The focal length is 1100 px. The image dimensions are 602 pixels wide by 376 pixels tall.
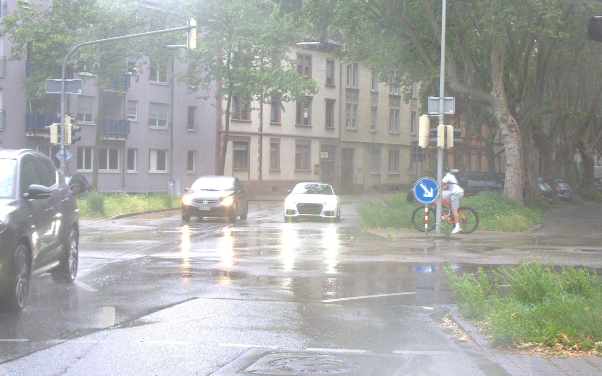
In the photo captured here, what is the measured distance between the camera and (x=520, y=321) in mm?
10088

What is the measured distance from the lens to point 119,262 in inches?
650

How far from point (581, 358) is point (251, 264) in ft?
25.3

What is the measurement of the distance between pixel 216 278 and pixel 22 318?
149 inches

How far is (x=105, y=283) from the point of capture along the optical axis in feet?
44.0

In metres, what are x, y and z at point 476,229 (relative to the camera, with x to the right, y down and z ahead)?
(5.06, 1.18, 31.84)

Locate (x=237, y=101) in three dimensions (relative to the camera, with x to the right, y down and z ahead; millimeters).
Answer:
(-4261, -5719, 73784)

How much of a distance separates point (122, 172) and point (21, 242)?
53938 millimetres

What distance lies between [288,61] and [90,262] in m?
54.2

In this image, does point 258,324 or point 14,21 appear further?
point 14,21

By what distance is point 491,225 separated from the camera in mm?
31984

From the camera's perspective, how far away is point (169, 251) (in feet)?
64.1

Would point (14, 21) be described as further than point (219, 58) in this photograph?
No

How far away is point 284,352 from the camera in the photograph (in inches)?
358

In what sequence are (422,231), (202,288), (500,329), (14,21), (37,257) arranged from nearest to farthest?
(500,329) → (37,257) → (202,288) → (422,231) → (14,21)

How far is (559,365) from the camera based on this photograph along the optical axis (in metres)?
8.79

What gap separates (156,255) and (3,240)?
24.3ft

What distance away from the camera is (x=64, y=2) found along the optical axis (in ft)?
171

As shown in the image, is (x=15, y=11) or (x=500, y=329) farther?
(x=15, y=11)

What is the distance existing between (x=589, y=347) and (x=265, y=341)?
2752 millimetres

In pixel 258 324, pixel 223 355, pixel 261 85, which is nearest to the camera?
pixel 223 355

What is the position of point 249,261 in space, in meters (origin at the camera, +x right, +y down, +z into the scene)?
(-0.81, 1.15, 17.45)

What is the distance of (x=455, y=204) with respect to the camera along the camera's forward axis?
30.6 m
